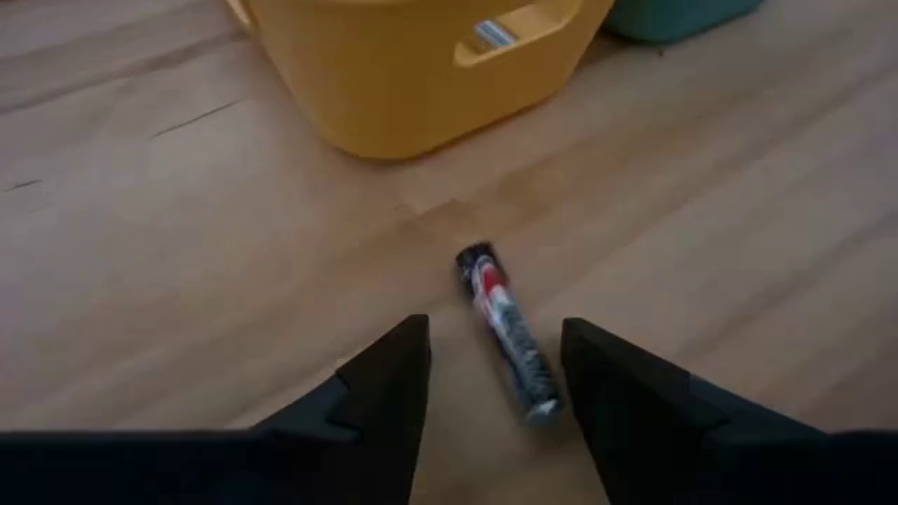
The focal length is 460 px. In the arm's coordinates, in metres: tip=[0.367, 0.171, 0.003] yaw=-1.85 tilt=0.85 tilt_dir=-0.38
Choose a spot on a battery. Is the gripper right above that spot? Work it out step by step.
Battery: at (481, 272)
Spot straight below the gripper: (494, 336)
Error right in the picture ≈ -0.003 m
Error up in the picture ≈ 0.015 m
Picture right, in the arm's axes = (cos(yaw), sin(yaw)) = (cos(-1.85), sin(-1.85)) = (-0.276, -0.961)
Picture up, in the arm's axes = (-sin(yaw), cos(yaw)) = (0.961, -0.276)
Move = error right × picture right + error up × picture up = -0.003 × (-0.276, -0.961) + 0.015 × (0.961, -0.276) = (0.015, -0.001) m
Target = tip + move = (0.367, 0.171) + (0.015, -0.001) = (0.382, 0.170) m
Distance to move = √(0.015² + (-0.001)²) = 0.015 m
Lined up (within 0.02 m)? 0.015 < 0.02, so yes
